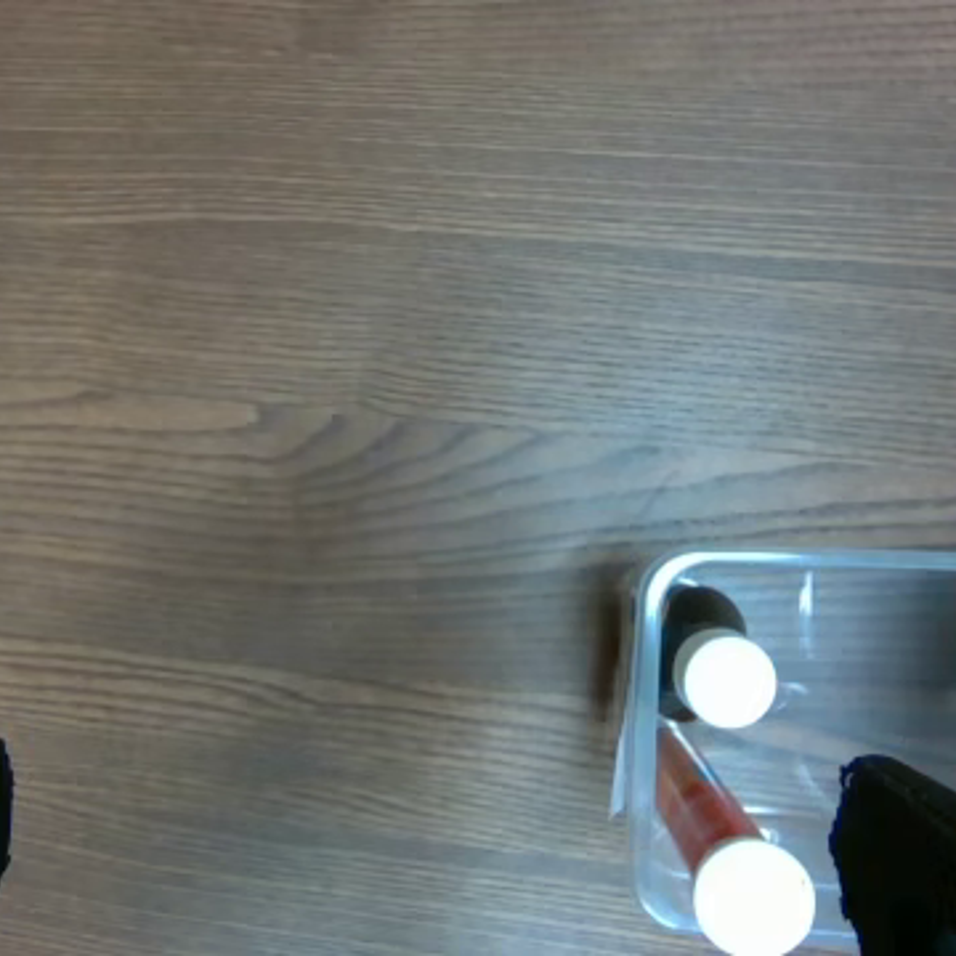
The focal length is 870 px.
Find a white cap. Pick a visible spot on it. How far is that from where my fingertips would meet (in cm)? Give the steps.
Where the fingertips would meet: at (413, 787), depth ≈ 9.5 cm
White cap: at (755, 901), depth ≈ 25.0 cm
Ahead = object depth - fingertip depth = 25.0 - 9.5 = 15.5 cm
Right of the fingertips ≈ 9.8 cm
Down from the fingertips ≈ 8.9 cm
Distance = √(ahead² + right² + down²) = √(15.5² + 9.8² + 8.9²) = 20.4 cm
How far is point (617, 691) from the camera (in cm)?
39.1
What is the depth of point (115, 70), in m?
0.42
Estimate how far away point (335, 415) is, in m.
0.40
